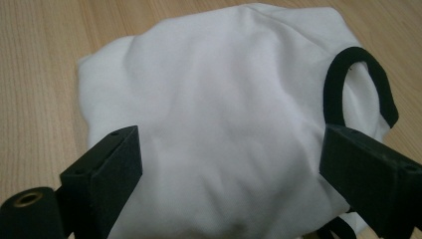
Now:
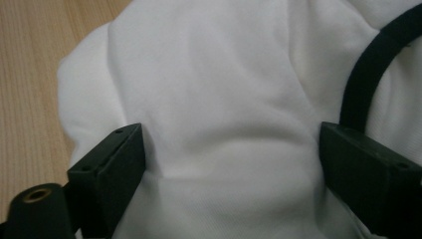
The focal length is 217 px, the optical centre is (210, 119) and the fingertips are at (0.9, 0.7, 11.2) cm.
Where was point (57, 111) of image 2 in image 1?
[74, 99]
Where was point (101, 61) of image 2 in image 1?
[120, 64]
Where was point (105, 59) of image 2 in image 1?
[125, 63]
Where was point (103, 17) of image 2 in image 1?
[115, 25]
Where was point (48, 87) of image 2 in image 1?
[60, 76]
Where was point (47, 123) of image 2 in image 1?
[59, 109]
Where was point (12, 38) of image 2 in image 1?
[26, 27]
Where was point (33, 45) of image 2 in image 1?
[47, 37]
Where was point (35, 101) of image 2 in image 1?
[47, 88]
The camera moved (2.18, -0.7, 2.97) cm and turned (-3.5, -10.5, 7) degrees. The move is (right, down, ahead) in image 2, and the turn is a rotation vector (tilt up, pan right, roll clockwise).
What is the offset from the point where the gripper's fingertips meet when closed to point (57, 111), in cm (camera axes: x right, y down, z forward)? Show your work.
Match in image 1: (74, 99)
Lens distortion: small
Without the rotation = (74, 99) rotated by (3.5, 10.5, -7) degrees = (122, 101)
Parallax in x = 122 - 57 = 65 px
Pixels from centre = 122 - 210 = -88 px
Depth = (focal length × move right - pixels from centre × move ahead) / parallax = (217 × 2.18 - (-88) × 2.97) / 65 = (473.06 - (-261.36)) / 65 = 734.42 / 65 = 11.3 cm
Right of the camera = (x - centre x) × depth / focal length = (57 - 210) × 11.3 / 217 = -8.0 cm
Down from the camera = (y - centre y) × depth / focal length = (111 - 119) × 11.3 / 217 = -0.4 cm
Offset = (right, down, depth) - fingertips = (-8.0, -0.4, 11.3) - (0.9, 0.7, 11.2) = (-8.9, -1.1, 0.1) cm
Would closing now pinch that exact spot? no
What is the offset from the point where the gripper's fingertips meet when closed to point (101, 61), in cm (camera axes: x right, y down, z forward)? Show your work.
Match in image 1: (120, 64)
Lens distortion: small
Without the rotation = (120, 64) rotated by (3.5, 10.5, -7) degrees = (156, 62)
Parallax in x = 156 - 101 = 55 px
Pixels from centre = 156 - 210 = -54 px
Depth = (focal length × move right - pixels from centre × move ahead) / parallax = (217 × 2.18 - (-54) × 2.97) / 55 = (473.06 - (-160.38)) / 55 = 633.44 / 55 = 11.5 cm
Right of the camera = (x - centre x) × depth / focal length = (101 - 210) × 11.5 / 217 = -5.8 cm
Down from the camera = (y - centre y) × depth / focal length = (61 - 119) × 11.5 / 217 = -3.1 cm
Offset = (right, down, depth) - fingertips = (-5.8, -3.1, 11.5) - (0.9, 0.7, 11.2) = (-6.7, -3.8, 0.3) cm
Would closing now pinch that exact spot? no
